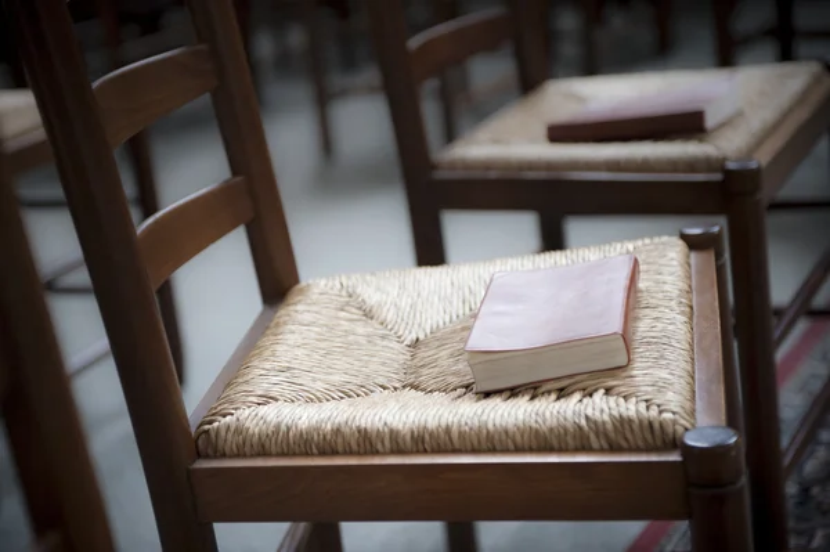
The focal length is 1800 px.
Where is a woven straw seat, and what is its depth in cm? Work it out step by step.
Position in the image: (425, 375)
Edges: (226, 388), (690, 350)
Apparent size = sqrt((690 - 226)**2 + (388 - 350)**2) = 466 px
Actual size ~ 33.6 cm
Depth = focal length * actual size / apparent size = 1800 * 33.6 / 466 = 129.8 cm
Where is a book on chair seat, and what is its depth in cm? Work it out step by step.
Position in the image: (653, 114)
Edges: (548, 133), (739, 98)
Apparent size = sqrt((739 - 548)**2 + (133 - 98)**2) = 194 px
Actual size ~ 18.4 cm
Depth = focal length * actual size / apparent size = 1800 * 18.4 / 194 = 170.7 cm
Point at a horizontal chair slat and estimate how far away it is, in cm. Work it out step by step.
Position in the image: (443, 489)
Edges: (194, 489), (684, 484)
Apparent size = sqrt((684 - 194)**2 + (489 - 484)**2) = 490 px
Actual size ~ 33.6 cm
Depth = focal length * actual size / apparent size = 1800 * 33.6 / 490 = 123.4 cm
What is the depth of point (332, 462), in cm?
124.8
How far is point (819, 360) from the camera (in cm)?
204.1
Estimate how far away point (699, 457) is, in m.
1.179
